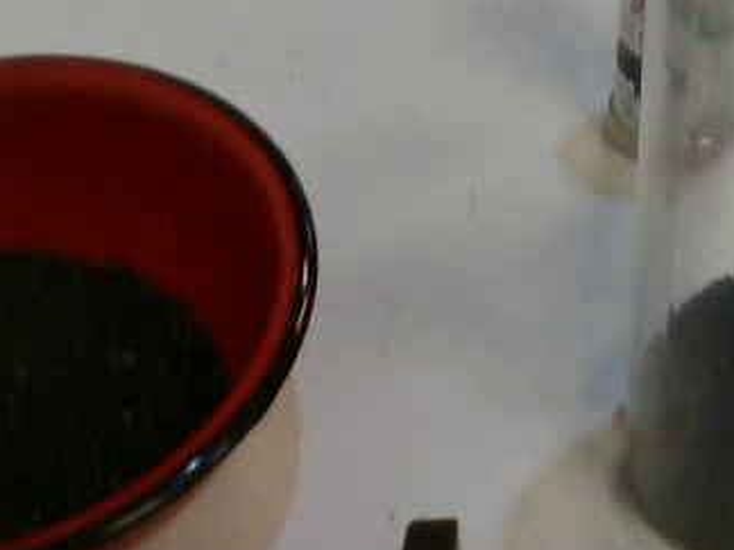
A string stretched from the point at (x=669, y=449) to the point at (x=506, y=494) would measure 5.5 centimeters.
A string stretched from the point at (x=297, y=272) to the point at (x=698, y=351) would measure 9.7 centimeters.
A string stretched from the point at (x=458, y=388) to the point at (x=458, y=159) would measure 8.7 centimeters.
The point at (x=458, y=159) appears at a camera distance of 41.5 centimeters.
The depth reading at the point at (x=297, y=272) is 31.4 centimeters.
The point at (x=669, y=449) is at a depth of 29.2 centimeters.
